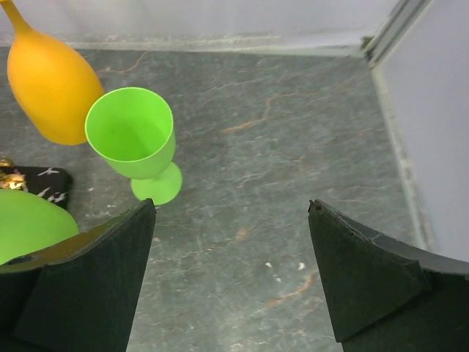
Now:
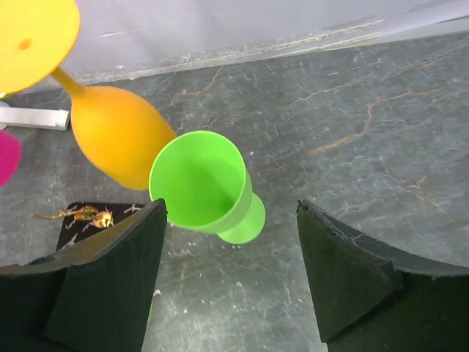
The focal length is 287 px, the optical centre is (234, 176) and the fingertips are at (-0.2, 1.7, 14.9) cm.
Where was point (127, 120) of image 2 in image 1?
[67, 68]
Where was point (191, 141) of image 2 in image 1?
[126, 97]
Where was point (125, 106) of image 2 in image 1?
[66, 57]
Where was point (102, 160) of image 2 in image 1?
[37, 103]
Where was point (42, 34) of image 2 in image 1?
out of view
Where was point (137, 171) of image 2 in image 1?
[67, 122]
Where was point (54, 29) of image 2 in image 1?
out of view
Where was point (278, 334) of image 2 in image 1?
[190, 278]
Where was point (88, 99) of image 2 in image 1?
[33, 38]
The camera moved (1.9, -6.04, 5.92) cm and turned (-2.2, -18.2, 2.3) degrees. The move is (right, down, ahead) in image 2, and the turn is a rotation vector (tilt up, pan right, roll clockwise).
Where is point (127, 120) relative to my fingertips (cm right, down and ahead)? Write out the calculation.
In image 1: (67, 68)
Lens distortion: small
Corrected for the turn = (67, 68) rotated by (2.2, 18.2, -2.3) degrees = (168, 73)
Parallax in y = 73 − 120 = -47 px
Pixels from centre = 73 − 176 = -103 px
Depth = (focal length × move down − pixels from centre × move ahead) / parallax = (287 × (-6.04) − (-103) × 5.92) / (-47) = (-1733.48 − (-609.76)) / (-47) = -1123.72 / (-47) = 23.9 cm
Right of the camera = (x − centre x) × depth / focal length = (127 − 234) × 23.9 / 287 = -8.9 cm
Down from the camera = (y − centre y) × depth / focal length = (120 − 176) × 23.9 / 287 = -4.7 cm
From the fingertips = (right, down, depth) − fingertips = (-8.9, -4.7, 23.9) − (-0.2, 1.7, 14.9) = (-8.7, -6.4, 9.0) cm
Between the fingers? no
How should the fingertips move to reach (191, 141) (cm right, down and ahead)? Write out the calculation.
In image 1: (126, 97)
Lens distortion: small
Corrected for the turn = (126, 97) rotated by (2.2, 18.2, -2.3) degrees = (218, 93)
Parallax in y = 93 − 141 = -48 px
Pixels from centre = 93 − 176 = -83 px
Depth = (focal length × move down − pixels from centre × move ahead) / parallax = (287 × (-6.04) − (-83) × 5.92) / (-48) = (-1733.48 − (-491.36)) / (-48) = -1242.12 / (-48) = 25.9 cm
Right of the camera = (x − centre x) × depth / focal length = (191 − 234) × 25.9 / 287 = -3.9 cm
Down from the camera = (y − centre y) × depth / focal length = (141 − 176) × 25.9 / 287 = -3.2 cm
From the fingertips = (right, down, depth) − fingertips = (-3.9, -3.2, 25.9) − (-0.2, 1.7, 14.9) = (-3.7, -4.9, 11.0) cm
Between the fingers? no
